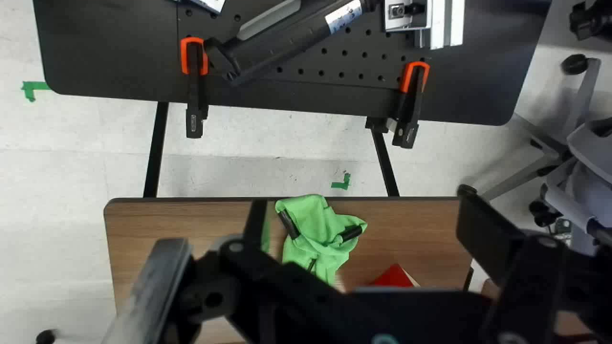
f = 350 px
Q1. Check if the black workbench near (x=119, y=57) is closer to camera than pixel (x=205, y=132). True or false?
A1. True

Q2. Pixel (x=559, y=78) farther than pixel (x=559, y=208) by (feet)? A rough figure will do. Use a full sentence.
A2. Relative to the camera, pixel (x=559, y=78) is deeper than pixel (x=559, y=208) by 1 foot.

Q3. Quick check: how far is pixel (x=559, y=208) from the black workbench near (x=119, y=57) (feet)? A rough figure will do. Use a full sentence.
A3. Going straight from pixel (x=559, y=208) to the black workbench near (x=119, y=57) covers 4 feet.

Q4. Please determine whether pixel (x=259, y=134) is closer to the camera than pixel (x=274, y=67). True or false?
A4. False

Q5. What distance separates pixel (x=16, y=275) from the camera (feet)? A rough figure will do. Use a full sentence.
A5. By my estimate, pixel (x=16, y=275) is 4 feet from the camera.

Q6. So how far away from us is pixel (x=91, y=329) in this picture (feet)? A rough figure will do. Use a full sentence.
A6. Pixel (x=91, y=329) lies at roughly 5 feet from the camera.

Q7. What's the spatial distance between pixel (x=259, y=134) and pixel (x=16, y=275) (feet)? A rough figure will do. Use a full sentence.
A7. The estimated distance from pixel (x=16, y=275) to pixel (x=259, y=134) is 4 feet.

